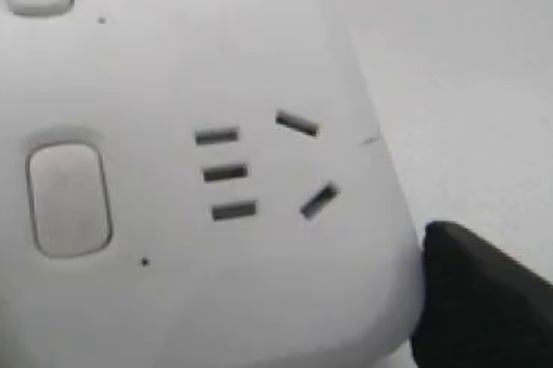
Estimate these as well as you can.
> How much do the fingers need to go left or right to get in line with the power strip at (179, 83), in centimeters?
0.3 cm to the left or so.
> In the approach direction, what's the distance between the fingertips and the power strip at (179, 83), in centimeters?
1.4 cm or so.
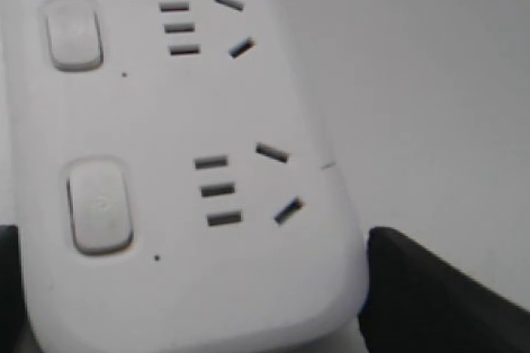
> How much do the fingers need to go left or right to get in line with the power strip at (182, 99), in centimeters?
0.3 cm to the left or so.
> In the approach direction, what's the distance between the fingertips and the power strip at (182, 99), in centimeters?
1.9 cm or so.
